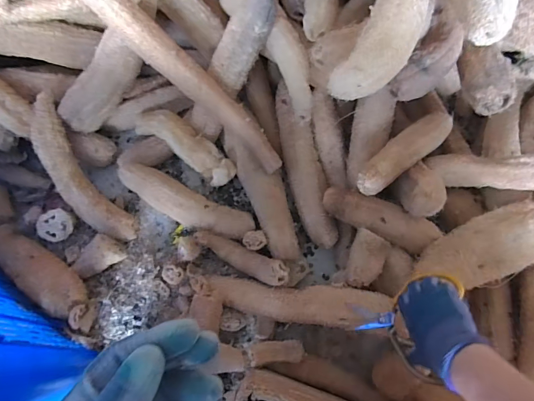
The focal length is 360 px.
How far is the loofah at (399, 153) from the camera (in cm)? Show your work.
Opposite edges: (357, 187), (450, 115)
Physical size ≈ 20.9 cm
Size in the image = √((450 − 357)² + (187 − 115)²) = 118 px
Depth = focal length × physical size / size in the image = 360 × 20.9 / 118 = 63.8 cm
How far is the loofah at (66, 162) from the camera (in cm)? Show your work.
Opposite edges: (36, 97), (133, 240)
Physical size ≈ 33.7 cm
Size in the image = √((133 − 36)² + (240 − 97)²) = 173 px
Depth = focal length × physical size / size in the image = 360 × 33.7 / 173 = 70.1 cm
